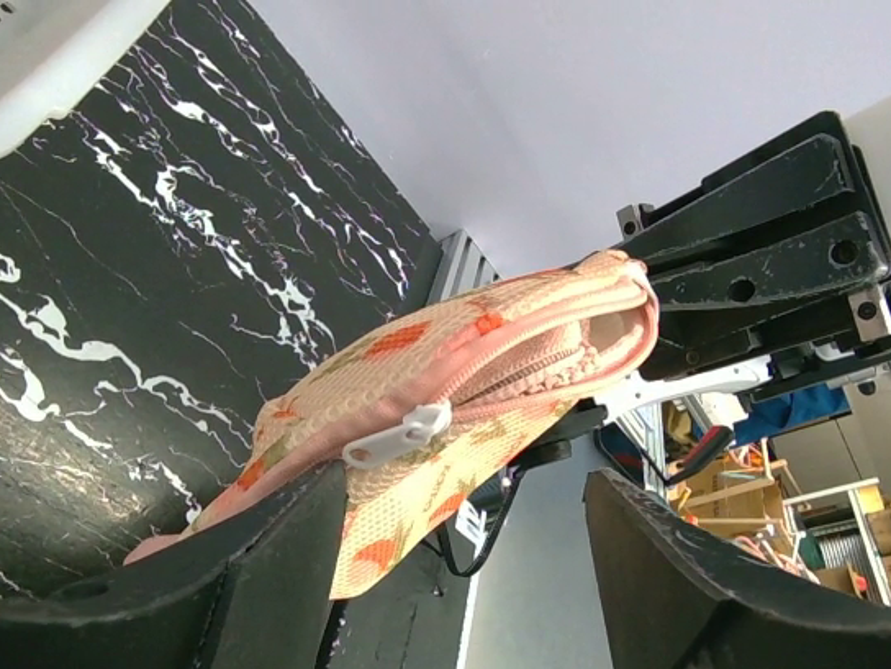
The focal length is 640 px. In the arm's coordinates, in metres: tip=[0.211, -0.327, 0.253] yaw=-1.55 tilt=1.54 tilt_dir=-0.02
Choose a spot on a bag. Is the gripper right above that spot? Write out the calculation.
Bag: at (436, 397)
Spot straight below the gripper: (13, 654)
Error right in the image ≈ -0.016 m (measured parallel to the ground, though from here the point appears right of the landing spot)
Error up in the image ≈ 0.012 m
Image right, in the arm's axes = (cos(yaw), sin(yaw)) = (cos(-1.55), sin(-1.55)) = (0.021, -1.000)
Image up, in the arm's axes = (-sin(yaw), cos(yaw)) = (1.000, 0.021)
Move = error right * image right + error up * image up = -0.016 * (0.021, -1.000) + 0.012 * (1.000, 0.021) = (0.012, 0.016) m
Target = tip + move = (0.211, -0.327) + (0.012, 0.016) = (0.223, -0.311) m
Distance to move = sqrt(0.012^2 + 0.016^2) = 0.02000 m
Lined up (within 0.02 m)? 0.02000 >= 0.02, so no
